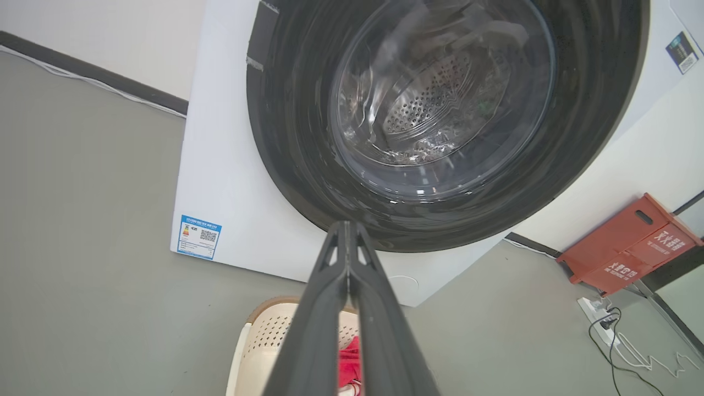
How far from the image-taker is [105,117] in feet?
2.337

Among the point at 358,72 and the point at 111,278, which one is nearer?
the point at 358,72

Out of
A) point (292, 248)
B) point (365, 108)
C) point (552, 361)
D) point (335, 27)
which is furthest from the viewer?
point (552, 361)

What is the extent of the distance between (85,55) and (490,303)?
152.0cm

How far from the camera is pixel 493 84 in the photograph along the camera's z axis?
365 mm

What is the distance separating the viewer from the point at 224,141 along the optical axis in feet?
1.187

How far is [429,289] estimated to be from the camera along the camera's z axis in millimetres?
651

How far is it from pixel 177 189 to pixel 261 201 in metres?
0.126

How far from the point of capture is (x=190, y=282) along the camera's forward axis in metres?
0.503

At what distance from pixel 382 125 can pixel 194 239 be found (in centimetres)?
38.3

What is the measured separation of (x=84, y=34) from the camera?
2.524ft

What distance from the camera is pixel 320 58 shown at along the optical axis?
300 millimetres

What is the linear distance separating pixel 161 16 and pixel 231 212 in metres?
0.722

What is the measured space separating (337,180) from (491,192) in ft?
0.823

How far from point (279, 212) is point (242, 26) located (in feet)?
0.892

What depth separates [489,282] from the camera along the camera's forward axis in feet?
2.984

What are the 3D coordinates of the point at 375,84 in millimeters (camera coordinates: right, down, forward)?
(35, -143, 356)

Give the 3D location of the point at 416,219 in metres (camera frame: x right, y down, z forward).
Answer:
(0.114, 0.048, 0.449)

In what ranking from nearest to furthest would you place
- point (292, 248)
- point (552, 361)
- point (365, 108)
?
point (365, 108) → point (292, 248) → point (552, 361)

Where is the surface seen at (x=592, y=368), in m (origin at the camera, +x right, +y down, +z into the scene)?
(0.795, 0.580, 0.818)

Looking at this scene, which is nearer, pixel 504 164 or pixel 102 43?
pixel 504 164

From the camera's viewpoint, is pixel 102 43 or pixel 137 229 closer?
pixel 137 229

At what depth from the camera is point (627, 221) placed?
3.342 ft
